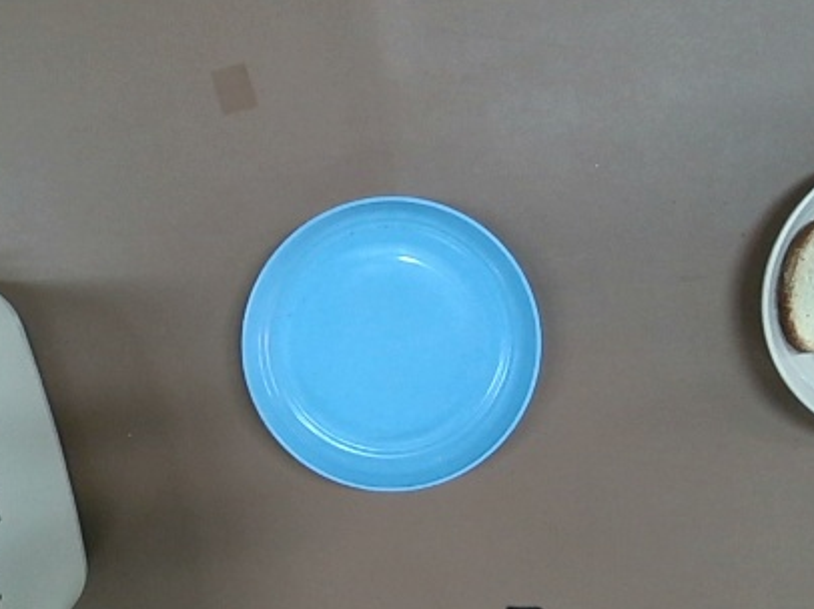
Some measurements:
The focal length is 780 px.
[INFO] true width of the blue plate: 19.8 cm
